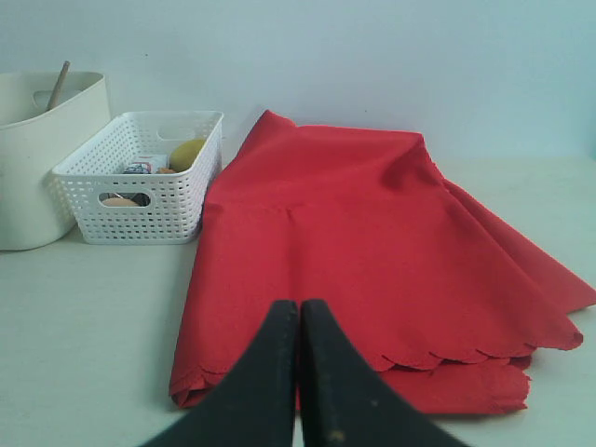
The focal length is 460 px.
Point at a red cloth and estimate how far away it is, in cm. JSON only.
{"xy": [342, 216], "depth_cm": 53.3}
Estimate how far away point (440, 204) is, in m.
0.53
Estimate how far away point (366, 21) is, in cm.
59.7
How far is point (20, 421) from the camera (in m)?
0.32
